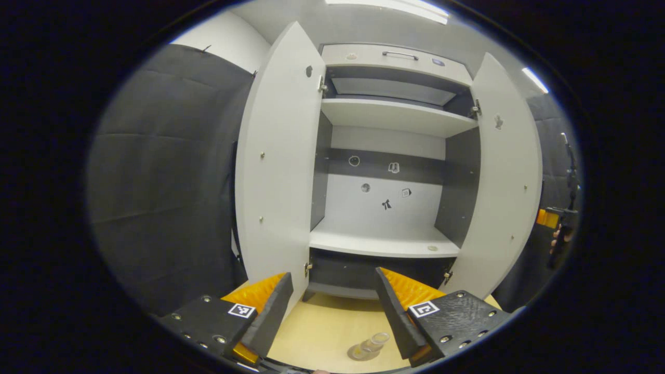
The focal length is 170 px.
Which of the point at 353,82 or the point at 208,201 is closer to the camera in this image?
the point at 353,82

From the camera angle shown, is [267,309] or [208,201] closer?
[267,309]

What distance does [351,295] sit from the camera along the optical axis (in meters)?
0.430

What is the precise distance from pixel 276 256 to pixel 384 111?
508 mm

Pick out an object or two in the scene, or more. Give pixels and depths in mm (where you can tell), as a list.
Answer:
- coaster [359, 353]
- cabinet [387, 172]: 626 mm
- pale bench [322, 332]

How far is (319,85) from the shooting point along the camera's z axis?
0.370 m

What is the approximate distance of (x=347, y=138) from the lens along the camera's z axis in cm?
64.8

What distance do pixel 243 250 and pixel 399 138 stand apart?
65.6 cm

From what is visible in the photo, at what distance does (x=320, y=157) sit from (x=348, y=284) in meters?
0.507

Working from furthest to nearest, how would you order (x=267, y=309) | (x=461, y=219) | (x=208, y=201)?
(x=208, y=201), (x=461, y=219), (x=267, y=309)

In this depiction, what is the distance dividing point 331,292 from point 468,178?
0.594 meters

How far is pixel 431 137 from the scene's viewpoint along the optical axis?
56.5cm

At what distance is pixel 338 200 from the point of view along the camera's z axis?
684 millimetres

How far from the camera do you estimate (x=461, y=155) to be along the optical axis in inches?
16.99

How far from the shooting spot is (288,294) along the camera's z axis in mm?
116

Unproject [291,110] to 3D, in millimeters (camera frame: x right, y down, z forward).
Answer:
(-74, -166, 268)

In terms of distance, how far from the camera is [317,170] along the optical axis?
530 millimetres

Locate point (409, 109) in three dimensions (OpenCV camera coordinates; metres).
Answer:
(0.214, -0.254, 0.373)
